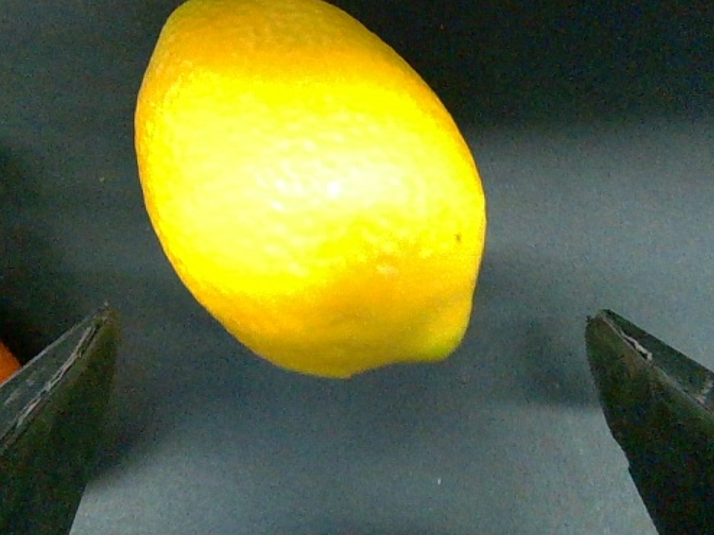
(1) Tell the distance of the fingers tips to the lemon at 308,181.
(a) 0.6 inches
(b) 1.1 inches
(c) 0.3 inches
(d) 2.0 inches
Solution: b
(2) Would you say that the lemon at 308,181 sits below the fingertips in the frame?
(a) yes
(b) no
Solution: b
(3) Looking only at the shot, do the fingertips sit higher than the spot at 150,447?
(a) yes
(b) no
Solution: a
